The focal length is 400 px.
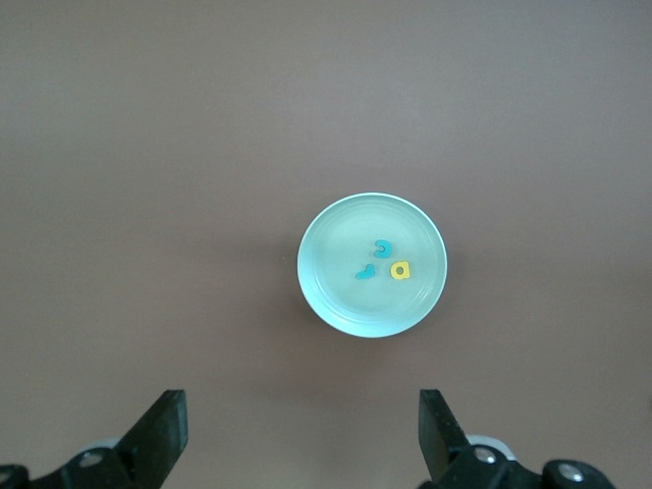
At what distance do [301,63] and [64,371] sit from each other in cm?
58.9

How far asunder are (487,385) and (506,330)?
0.09 meters

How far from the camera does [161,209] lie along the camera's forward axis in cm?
55.7

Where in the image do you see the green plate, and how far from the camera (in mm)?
(326,305), 551 mm

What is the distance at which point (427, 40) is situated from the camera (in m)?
0.49

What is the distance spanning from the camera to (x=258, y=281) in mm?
566

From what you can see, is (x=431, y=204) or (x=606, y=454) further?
(x=606, y=454)

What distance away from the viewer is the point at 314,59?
501 millimetres

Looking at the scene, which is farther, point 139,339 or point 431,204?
point 139,339

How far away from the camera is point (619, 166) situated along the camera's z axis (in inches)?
19.49

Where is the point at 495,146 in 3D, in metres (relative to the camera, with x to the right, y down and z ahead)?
(0.213, -0.132, 0.503)

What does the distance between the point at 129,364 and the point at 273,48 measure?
20.00 inches

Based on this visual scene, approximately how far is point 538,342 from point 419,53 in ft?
1.38

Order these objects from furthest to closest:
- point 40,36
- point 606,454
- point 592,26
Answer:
point 606,454, point 40,36, point 592,26

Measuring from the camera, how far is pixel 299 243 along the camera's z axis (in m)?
0.55

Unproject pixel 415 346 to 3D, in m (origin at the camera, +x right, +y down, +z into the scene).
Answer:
(0.123, 0.141, 0.566)

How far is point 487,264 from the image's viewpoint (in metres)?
0.53

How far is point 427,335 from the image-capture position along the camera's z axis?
56.1 cm
